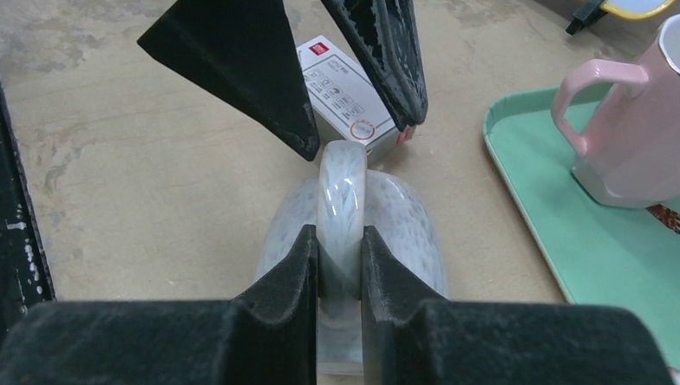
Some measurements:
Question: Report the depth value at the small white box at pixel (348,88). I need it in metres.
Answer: 0.283 m

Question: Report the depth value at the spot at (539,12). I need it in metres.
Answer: 0.396 m

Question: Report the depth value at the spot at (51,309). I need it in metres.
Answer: 0.034 m

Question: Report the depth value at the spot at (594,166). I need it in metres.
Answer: 0.253 m

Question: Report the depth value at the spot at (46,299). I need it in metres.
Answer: 0.233 m

